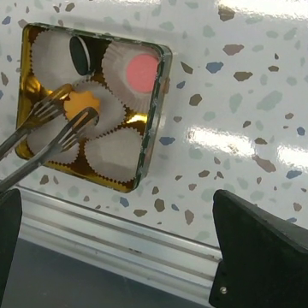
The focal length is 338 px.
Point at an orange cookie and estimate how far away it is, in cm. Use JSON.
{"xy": [81, 103], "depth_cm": 42.0}
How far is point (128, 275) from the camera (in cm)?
49.2
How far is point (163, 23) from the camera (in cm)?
38.3
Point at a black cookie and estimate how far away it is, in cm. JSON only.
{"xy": [79, 53], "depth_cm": 39.3}
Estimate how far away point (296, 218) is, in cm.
38.8
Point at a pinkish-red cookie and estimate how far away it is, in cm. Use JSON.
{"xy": [141, 71], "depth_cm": 39.5}
